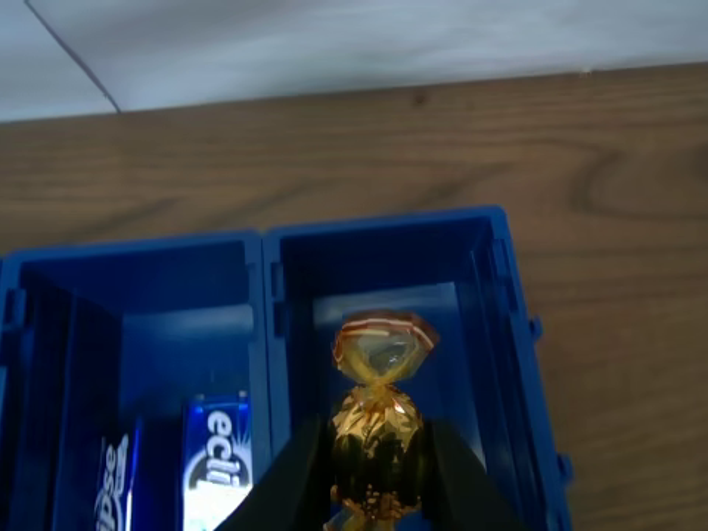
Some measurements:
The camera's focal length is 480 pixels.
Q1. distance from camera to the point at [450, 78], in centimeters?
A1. 31.6 centimeters

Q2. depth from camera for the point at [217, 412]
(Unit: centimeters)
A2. 22.6 centimeters

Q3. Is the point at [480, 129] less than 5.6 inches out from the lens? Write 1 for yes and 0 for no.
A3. 0

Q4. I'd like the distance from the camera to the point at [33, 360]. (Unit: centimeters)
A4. 19.3 centimeters

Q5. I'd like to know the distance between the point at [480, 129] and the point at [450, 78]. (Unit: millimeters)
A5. 39 millimeters

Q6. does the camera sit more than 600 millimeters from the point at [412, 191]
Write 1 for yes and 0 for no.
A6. 0

